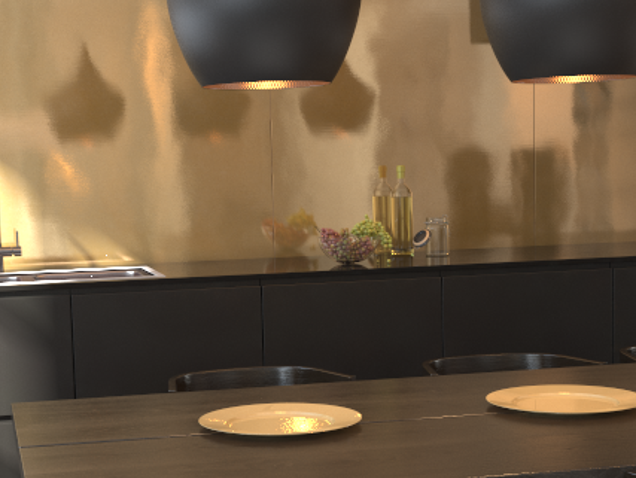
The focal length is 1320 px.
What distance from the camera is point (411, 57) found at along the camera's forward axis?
518 centimetres

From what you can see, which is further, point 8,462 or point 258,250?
point 258,250

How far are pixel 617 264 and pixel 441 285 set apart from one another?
66cm

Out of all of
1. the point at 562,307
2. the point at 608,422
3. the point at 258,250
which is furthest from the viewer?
the point at 258,250

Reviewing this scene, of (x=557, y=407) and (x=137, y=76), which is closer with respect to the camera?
(x=557, y=407)

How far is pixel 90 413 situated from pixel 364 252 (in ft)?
5.72

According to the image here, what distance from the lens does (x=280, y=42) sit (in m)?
2.63

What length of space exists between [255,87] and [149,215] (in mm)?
2083

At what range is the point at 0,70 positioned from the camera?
4781 mm

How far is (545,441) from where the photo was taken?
264cm

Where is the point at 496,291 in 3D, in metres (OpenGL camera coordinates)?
(0.61, -0.18, -4.56)

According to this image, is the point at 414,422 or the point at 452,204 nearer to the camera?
the point at 414,422

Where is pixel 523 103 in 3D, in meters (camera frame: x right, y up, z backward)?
(0.81, 0.53, -5.31)

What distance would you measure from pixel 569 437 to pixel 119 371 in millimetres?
1940

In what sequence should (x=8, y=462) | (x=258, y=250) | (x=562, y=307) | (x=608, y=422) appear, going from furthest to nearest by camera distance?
(x=258, y=250)
(x=562, y=307)
(x=8, y=462)
(x=608, y=422)

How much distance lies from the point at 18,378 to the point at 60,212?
2.92 ft

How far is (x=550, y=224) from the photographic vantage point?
5.37 m

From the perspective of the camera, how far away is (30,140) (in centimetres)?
482

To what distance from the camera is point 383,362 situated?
14.7ft

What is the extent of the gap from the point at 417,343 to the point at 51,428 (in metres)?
1.87

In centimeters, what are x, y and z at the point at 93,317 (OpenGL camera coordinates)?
(-73, -25, -421)

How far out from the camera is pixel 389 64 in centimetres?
516

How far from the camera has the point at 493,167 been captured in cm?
530
